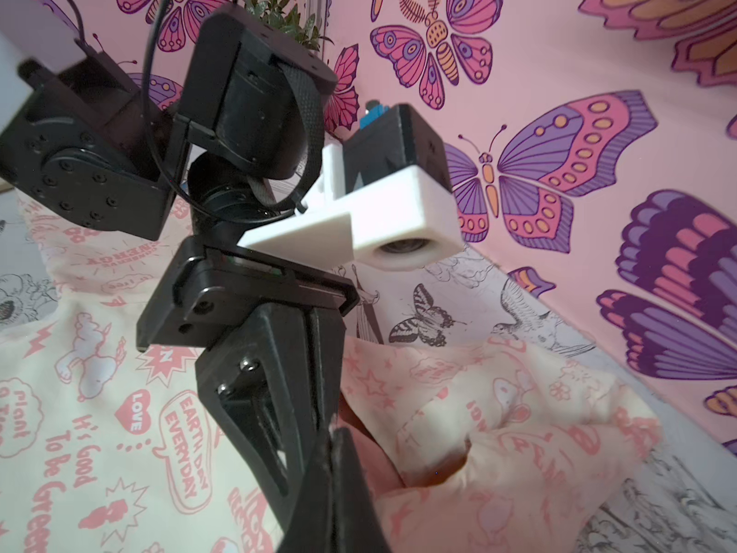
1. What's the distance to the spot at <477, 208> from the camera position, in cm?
Around 48.3 centimetres.
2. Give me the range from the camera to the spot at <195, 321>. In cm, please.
11.3 centimetres, roughly.
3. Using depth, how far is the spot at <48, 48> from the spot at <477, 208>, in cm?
Roughly 47.2 centimetres.
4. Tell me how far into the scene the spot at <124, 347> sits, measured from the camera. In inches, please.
9.2 inches from the camera.
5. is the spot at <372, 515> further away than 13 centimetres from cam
nope
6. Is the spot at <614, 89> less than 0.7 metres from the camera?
yep
